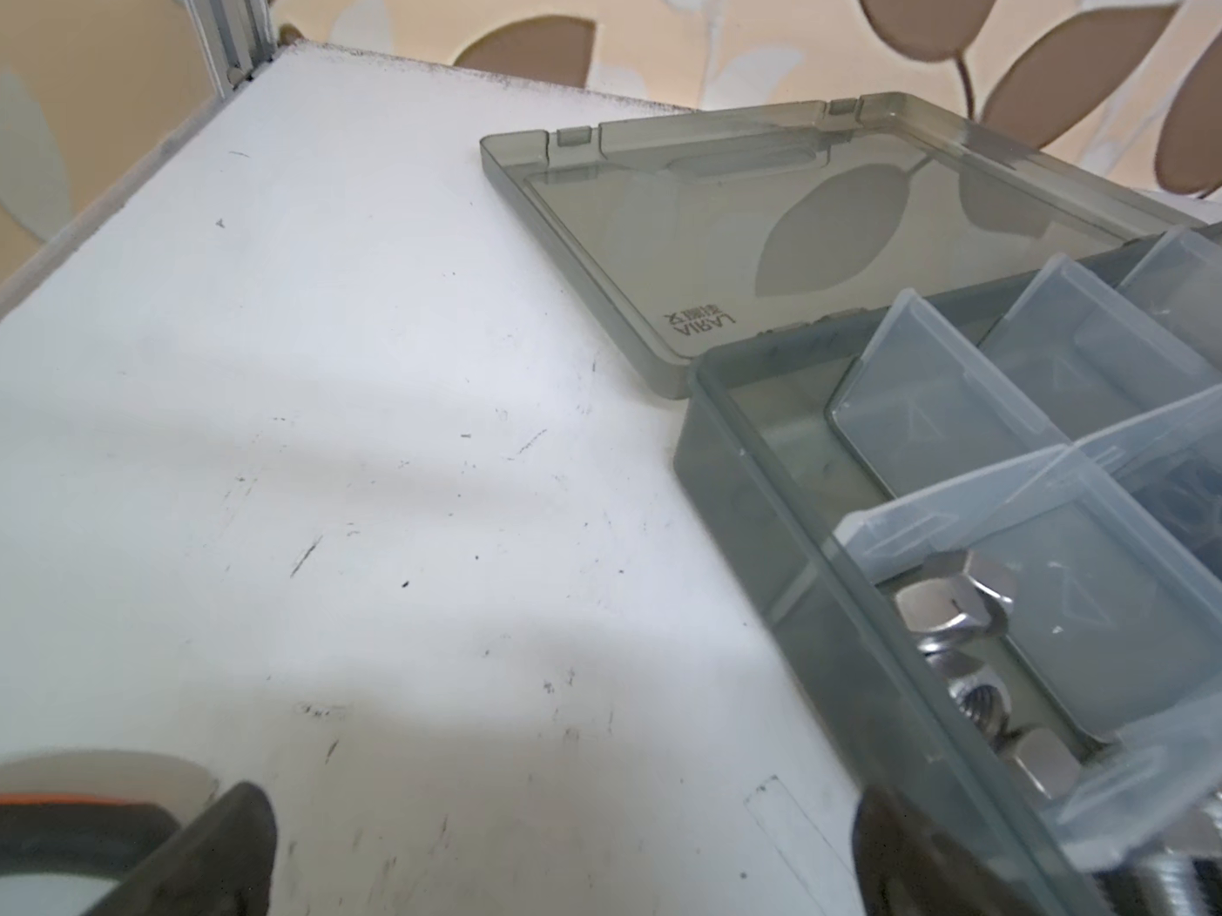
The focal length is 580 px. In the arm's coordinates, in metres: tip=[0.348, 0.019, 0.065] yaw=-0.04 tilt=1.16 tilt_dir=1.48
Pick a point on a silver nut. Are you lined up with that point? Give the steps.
Silver nut: at (943, 609)
Where the gripper would land if lowered vertically: (541, 868)
Error right in the picture ≈ 0.096 m
Error up in the picture ≈ 0.048 m
Picture right, in the arm's axes = (cos(yaw), sin(yaw)) = (cos(-0.04), sin(-0.04)) = (0.999, -0.040)
Picture up, in the arm's axes = (-sin(yaw), cos(yaw)) = (0.040, 0.999)
Move = error right × picture right + error up × picture up = 0.096 × (0.999, -0.040) + 0.048 × (0.040, 0.999) = (0.098, 0.044) m
Target = tip + move = (0.348, 0.019) + (0.098, 0.044) = (0.446, 0.063) m
Distance to move = √(0.098² + 0.044²) = 0.107 m
Lined up (within 0.02 m)? 0.107 ≥ 0.02, so no
